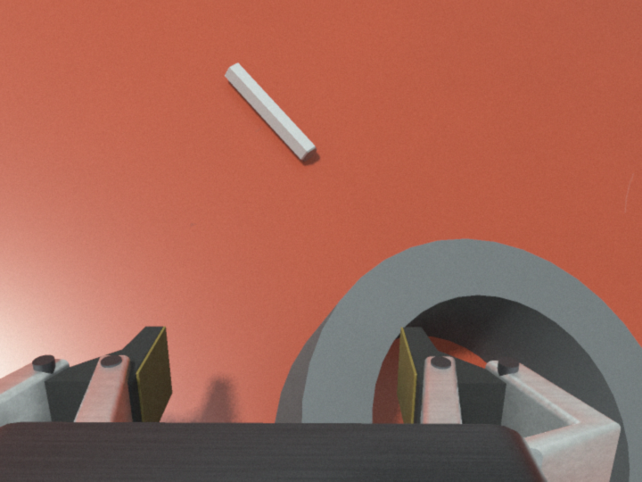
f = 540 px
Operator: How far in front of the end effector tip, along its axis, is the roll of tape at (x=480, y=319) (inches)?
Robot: Counting only the direction the gripper points, the roll of tape is ahead of the jaw tips by 1.4 in.
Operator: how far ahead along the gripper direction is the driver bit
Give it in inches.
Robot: The approach-axis offset between the TCP and the driver bit is 4.0 in.
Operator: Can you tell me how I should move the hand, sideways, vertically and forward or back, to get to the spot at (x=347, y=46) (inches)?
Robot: Measured from the fingertips in the gripper frame, the spot at (x=347, y=46) lies 0.9 in right, 3.2 in up and 5.8 in forward.
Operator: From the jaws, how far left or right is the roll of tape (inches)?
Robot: With respect to the gripper tips, the lateral displacement of the roll of tape is 2.5 in right.
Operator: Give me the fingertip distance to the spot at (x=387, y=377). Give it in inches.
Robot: From the fingertips, the distance to the spot at (x=387, y=377) comes to 2.5 in.
